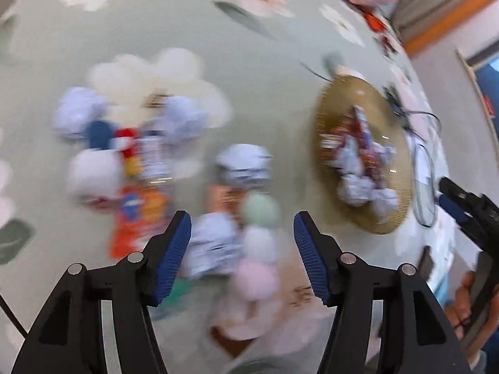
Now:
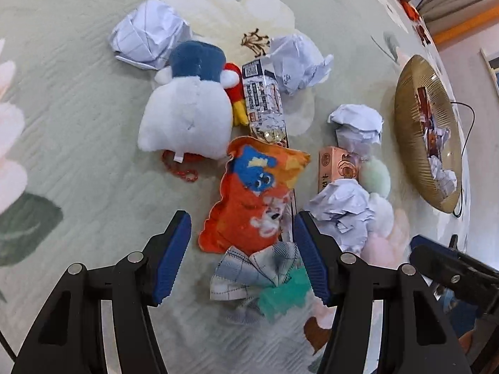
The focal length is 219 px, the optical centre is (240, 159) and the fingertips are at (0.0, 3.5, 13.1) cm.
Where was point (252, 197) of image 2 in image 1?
[131, 225]
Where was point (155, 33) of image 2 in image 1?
[75, 116]
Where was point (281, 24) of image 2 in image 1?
[186, 77]
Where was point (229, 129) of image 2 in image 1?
[118, 181]
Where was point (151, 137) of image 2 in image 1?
[72, 187]
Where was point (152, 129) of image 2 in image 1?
[72, 183]
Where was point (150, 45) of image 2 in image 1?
[73, 124]
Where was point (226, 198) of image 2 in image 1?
[120, 225]
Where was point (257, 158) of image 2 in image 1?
[135, 200]
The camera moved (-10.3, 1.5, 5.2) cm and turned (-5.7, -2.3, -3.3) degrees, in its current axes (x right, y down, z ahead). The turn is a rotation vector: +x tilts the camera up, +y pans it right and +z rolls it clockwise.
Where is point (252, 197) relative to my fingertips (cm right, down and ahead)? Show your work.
Same point in image 1: (131, 225)
Lens distortion: too large to triangulate
Depth ≈ 13.3 cm
Right of the camera = (x − centre x) × depth ÷ focal length = (252 − 240) × 13.3 ÷ 219 = 0.7 cm
Down from the camera = (y − centre y) × depth ÷ focal length = (197 − 159) × 13.3 ÷ 219 = 2.3 cm
Offset = (right, down, depth) − fingertips = (0.7, 2.3, 13.3) − (0.0, 3.5, 13.1) = (0.7, -1.2, 0.2) cm
Would closing now pinch that exact spot? maybe
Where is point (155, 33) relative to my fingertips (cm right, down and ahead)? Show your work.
Same point in image 1: (75, 116)
Lens distortion: too large to triangulate
Depth ≈ 12.9 cm
Right of the camera ≈ -6.1 cm
Down from the camera ≈ -9.0 cm
Offset = (right, down, depth) − fingertips = (-6.1, -9.0, 12.9) − (0.0, 3.5, 13.1) = (-6.1, -12.5, -0.2) cm
Would closing now pinch that exact spot? no
